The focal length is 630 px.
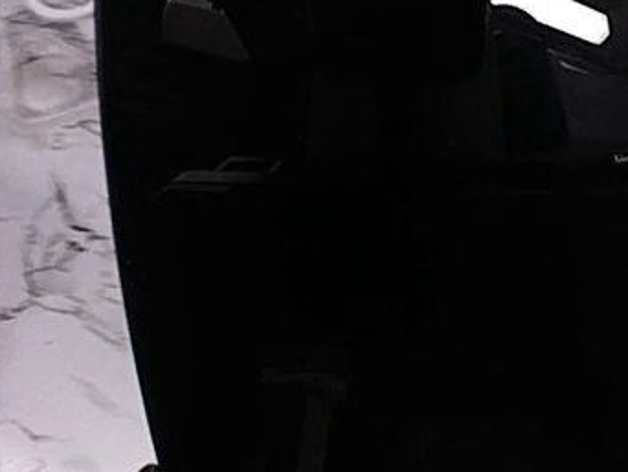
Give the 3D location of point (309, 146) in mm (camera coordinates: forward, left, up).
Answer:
(70, 1, 10)

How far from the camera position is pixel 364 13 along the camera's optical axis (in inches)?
2.50

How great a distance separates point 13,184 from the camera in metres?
0.232

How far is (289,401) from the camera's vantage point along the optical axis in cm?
8.3

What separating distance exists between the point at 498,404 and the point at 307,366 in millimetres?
26

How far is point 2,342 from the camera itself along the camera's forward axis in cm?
21.9

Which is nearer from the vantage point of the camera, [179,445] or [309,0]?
[309,0]

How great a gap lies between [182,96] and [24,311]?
18.5cm

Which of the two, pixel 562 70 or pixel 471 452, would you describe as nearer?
pixel 562 70

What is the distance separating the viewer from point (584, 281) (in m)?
0.073

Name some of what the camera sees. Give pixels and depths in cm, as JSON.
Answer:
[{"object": "black phone", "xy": [441, 237], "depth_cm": 7.2}]

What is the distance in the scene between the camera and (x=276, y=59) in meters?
0.067

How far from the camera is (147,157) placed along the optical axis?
0.234 ft

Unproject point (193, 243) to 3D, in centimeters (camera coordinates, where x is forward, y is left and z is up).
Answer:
(7.6, 1.4, -0.1)

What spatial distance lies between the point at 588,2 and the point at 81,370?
0.678 ft

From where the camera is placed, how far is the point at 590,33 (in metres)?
0.061
